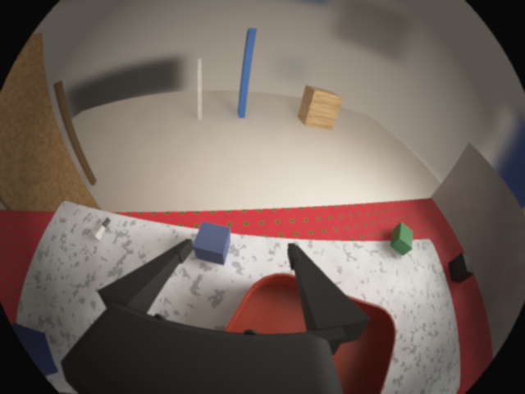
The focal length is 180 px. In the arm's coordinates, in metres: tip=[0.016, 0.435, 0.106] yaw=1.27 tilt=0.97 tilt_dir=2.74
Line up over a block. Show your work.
Block: at (212, 243)
Spot straight below the gripper: (237, 264)
Error right in the picture ~ -0.023 m
Error up in the picture ~ 0.006 m
Picture right, in the arm's axes = (cos(yaw), sin(yaw)) = (cos(1.27), sin(1.27)) = (0.296, 0.955)
Picture up, in the arm's axes = (-sin(yaw), cos(yaw)) = (-0.955, 0.296)
Move = error right * picture right + error up * picture up = -0.023 * (0.296, 0.955) + 0.006 * (-0.955, 0.296) = (-0.013, -0.020) m
Target = tip + move = (0.016, 0.435) + (-0.013, -0.020) = (0.003, 0.415) m
Distance to move = sqrt((-0.013)**2 + (-0.020)**2) = 0.024 m
Already lined up (within 0.02 m)? 0.024 >= 0.02, so no
